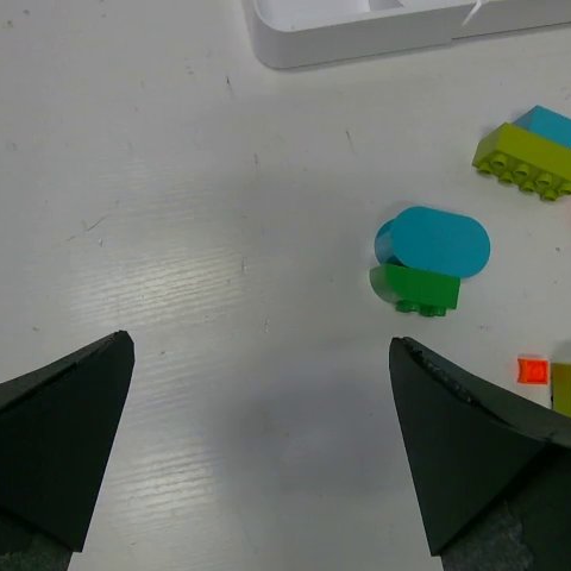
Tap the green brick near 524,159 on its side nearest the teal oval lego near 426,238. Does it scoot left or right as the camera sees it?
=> right
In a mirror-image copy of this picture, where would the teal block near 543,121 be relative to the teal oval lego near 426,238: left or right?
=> left
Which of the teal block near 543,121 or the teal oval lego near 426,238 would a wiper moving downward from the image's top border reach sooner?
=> the teal block
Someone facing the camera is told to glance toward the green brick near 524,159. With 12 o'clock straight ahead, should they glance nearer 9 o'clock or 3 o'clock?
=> 9 o'clock
